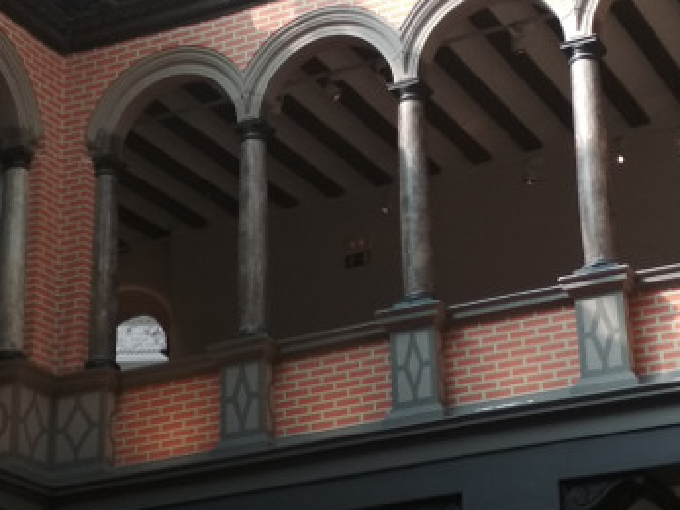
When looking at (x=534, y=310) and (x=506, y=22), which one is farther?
(x=506, y=22)

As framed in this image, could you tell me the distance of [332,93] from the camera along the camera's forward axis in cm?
1490

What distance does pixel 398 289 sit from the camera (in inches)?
663

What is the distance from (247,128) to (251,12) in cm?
99

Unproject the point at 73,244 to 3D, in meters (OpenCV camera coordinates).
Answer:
(-2.15, -0.09, 13.45)

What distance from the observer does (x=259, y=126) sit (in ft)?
43.1

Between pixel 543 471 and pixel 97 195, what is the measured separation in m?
4.65

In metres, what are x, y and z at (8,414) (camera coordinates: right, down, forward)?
(-2.43, 1.17, 12.27)

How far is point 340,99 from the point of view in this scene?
49.6ft

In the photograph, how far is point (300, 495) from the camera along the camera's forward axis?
460 inches

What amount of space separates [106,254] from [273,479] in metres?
2.60

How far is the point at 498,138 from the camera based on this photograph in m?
16.1

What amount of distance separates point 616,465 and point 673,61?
17.3 feet

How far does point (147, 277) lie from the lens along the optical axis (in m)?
17.9

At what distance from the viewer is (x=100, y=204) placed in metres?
13.5

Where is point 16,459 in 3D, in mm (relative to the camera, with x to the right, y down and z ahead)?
(-2360, 1494, 12193)

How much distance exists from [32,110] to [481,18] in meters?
3.82

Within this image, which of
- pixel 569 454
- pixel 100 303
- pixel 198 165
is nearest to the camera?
pixel 569 454

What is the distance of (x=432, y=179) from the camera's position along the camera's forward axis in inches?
666

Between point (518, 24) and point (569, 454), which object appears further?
point (518, 24)

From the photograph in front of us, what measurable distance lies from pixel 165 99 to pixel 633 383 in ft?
19.8

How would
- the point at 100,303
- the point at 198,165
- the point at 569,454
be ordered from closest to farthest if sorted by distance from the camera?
the point at 569,454, the point at 100,303, the point at 198,165

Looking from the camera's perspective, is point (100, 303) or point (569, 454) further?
point (100, 303)
